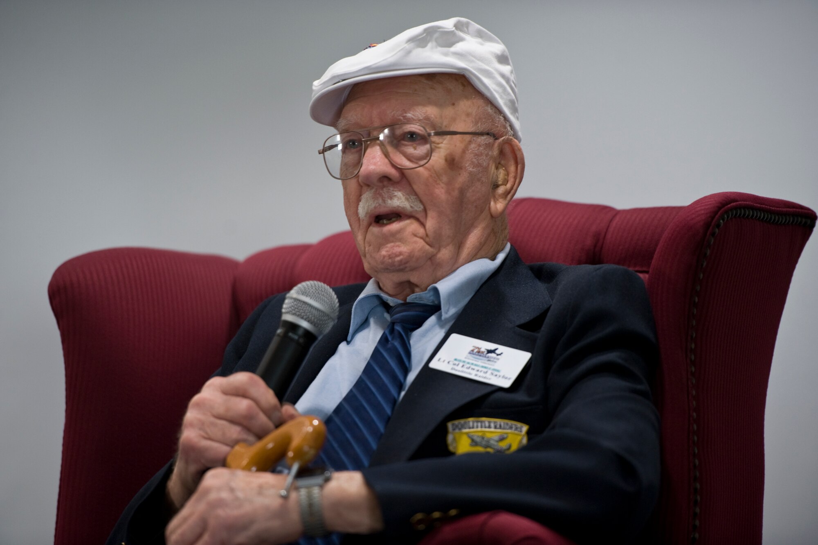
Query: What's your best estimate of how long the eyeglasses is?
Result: 18.8 cm
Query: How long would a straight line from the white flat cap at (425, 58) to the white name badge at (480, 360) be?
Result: 32.1 cm
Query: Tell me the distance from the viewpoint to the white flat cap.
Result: 99.0 cm
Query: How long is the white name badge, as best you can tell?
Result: 8.6 cm
